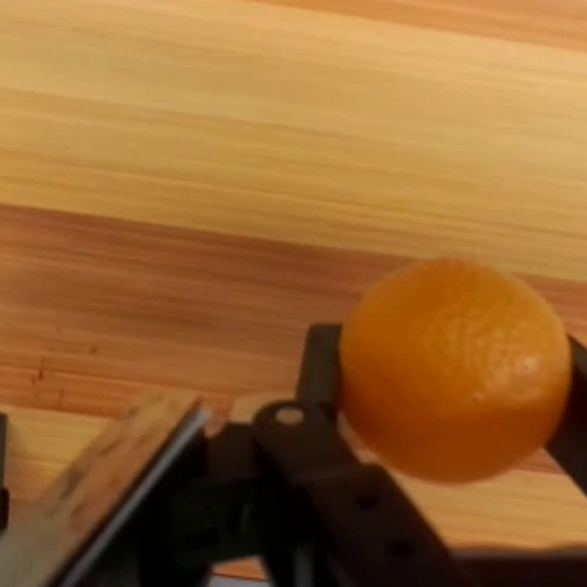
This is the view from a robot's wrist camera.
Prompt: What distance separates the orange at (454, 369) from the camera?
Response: 138 mm.

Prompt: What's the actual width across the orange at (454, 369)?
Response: 41 mm.

